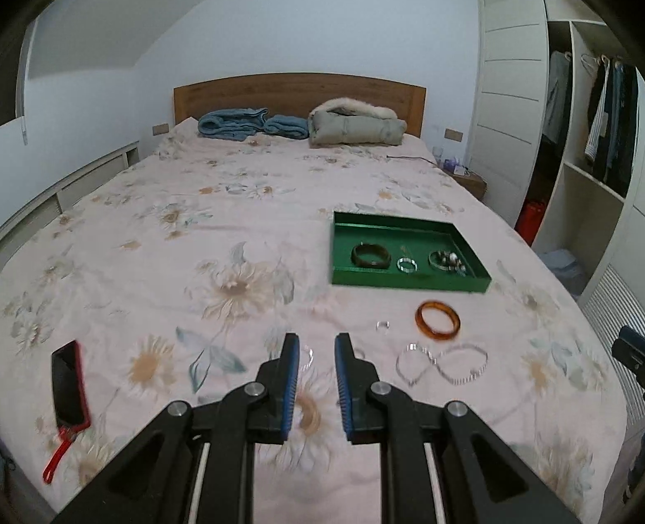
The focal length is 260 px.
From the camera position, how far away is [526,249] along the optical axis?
0.566 m

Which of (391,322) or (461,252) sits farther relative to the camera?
(461,252)

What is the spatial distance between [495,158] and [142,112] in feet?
9.216

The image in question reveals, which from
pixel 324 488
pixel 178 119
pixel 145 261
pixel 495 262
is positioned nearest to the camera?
pixel 324 488

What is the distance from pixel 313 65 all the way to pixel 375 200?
4.564 ft

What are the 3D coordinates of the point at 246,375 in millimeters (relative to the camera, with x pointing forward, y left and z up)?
(267, 89, -133)

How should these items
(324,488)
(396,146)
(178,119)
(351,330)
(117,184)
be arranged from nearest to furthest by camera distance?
(324,488)
(351,330)
(117,184)
(396,146)
(178,119)

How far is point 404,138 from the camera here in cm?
141.3

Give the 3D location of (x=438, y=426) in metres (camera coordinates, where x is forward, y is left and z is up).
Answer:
(0.058, -0.035, -0.048)

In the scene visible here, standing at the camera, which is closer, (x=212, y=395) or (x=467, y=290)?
(x=212, y=395)

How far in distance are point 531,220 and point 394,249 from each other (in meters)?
1.394

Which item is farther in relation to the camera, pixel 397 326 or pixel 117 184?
pixel 117 184

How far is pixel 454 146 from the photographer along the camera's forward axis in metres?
1.755

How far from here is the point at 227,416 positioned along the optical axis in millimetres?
58

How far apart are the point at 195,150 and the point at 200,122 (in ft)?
0.674

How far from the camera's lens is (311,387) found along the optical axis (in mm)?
264

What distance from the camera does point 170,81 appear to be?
1343mm

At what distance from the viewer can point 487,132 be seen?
1.442 meters

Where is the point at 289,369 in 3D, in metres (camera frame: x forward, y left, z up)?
(0.084, 0.012, -0.038)

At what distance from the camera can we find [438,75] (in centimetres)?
139.0

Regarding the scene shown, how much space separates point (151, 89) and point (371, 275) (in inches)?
89.34

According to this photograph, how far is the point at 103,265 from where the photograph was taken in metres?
0.408

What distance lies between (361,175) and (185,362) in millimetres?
871
